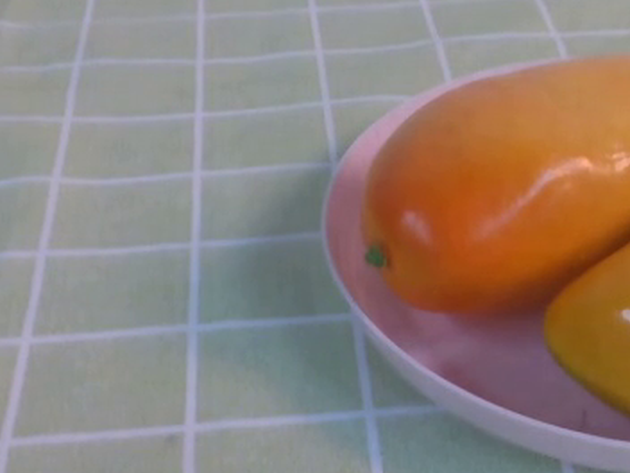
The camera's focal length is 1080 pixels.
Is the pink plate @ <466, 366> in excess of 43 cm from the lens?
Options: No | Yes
No
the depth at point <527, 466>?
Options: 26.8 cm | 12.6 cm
26.8 cm
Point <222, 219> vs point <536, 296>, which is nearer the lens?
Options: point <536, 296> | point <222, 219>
point <536, 296>
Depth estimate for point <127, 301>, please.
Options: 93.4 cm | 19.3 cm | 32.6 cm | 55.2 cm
32.6 cm
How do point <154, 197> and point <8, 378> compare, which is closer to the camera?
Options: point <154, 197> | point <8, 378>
point <8, 378>
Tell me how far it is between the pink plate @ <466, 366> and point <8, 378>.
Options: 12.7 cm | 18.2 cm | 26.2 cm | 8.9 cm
12.7 cm
